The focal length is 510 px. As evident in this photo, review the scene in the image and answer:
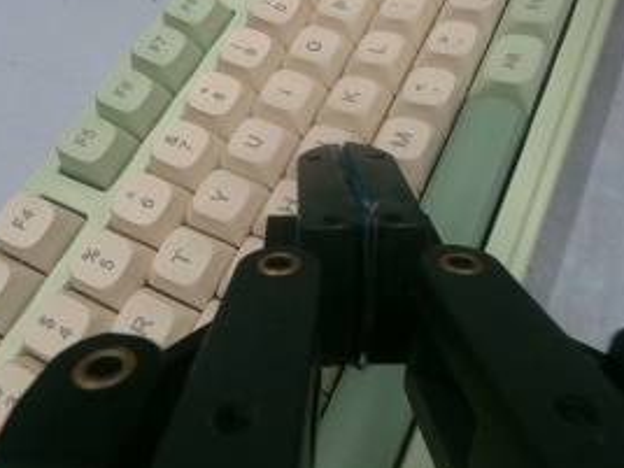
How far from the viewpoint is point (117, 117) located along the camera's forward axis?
149 mm

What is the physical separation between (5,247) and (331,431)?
0.098 m

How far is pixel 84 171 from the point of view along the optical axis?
0.145m

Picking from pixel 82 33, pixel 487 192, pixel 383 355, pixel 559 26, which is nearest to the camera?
pixel 383 355

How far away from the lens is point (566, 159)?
0.153 m

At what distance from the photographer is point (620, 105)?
0.157m

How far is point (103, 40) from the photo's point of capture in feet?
0.741

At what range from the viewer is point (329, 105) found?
5.59 inches

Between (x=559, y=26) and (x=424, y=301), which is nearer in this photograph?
(x=424, y=301)

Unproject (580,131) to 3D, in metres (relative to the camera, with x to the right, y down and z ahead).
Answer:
(0.084, -0.032, 0.156)

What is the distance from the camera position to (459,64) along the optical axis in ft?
0.464

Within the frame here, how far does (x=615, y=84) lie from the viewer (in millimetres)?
161

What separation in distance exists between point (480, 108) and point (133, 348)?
0.355 ft

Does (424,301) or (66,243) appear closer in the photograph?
(424,301)

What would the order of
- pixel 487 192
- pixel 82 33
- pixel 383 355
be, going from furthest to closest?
pixel 82 33 > pixel 487 192 > pixel 383 355

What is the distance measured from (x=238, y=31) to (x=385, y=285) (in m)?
0.106

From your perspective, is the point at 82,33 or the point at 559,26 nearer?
the point at 559,26

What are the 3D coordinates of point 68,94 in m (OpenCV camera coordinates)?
(-0.104, -0.060, 0.214)

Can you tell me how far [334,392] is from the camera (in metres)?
0.111

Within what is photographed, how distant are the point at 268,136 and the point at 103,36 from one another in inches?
5.35

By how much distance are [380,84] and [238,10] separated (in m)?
0.063

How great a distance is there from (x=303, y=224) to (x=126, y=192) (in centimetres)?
7.0

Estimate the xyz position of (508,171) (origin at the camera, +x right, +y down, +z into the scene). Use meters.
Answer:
(0.052, -0.017, 0.134)
